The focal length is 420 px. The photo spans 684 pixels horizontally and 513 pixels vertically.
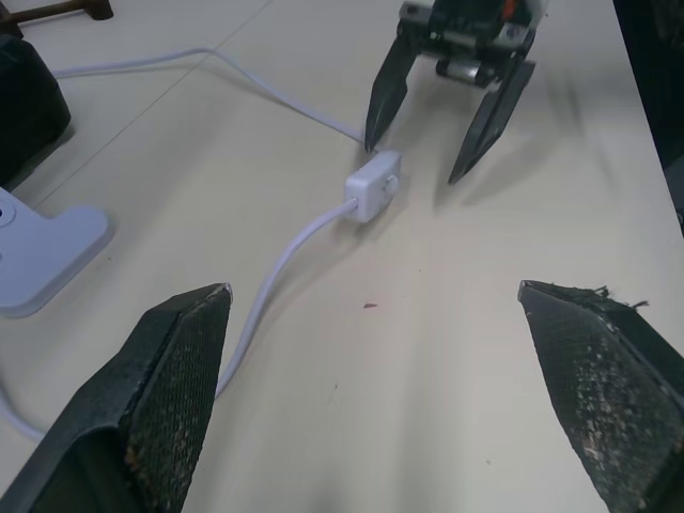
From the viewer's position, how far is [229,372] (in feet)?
0.63

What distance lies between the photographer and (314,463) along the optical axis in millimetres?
167

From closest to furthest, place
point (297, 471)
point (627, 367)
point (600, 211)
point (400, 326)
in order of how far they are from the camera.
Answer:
point (627, 367)
point (297, 471)
point (400, 326)
point (600, 211)

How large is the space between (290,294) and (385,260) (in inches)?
2.17

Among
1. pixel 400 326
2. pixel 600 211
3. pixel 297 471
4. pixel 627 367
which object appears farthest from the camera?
pixel 600 211

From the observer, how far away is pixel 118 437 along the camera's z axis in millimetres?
57

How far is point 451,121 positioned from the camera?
311 millimetres

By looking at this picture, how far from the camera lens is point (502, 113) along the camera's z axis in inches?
9.27

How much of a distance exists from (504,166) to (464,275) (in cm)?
9.8

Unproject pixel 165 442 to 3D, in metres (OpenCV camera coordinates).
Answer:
(-0.028, 0.029, 0.066)

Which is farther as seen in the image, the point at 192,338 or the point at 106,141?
the point at 106,141

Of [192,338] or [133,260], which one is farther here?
[133,260]

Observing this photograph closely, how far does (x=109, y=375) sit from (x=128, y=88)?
1.194 ft

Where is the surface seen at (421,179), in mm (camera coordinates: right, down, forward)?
(51, -51, 271)

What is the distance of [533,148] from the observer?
0.29 m

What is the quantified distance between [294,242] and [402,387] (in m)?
0.09

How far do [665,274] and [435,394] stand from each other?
14.9 cm

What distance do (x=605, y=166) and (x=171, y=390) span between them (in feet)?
1.01

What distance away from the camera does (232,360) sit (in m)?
0.20

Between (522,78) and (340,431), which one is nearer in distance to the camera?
(340,431)

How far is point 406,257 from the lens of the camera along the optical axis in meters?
0.23

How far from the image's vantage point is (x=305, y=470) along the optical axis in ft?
0.54

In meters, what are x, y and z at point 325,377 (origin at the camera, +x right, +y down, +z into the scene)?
(-0.007, 0.054, 0.189)
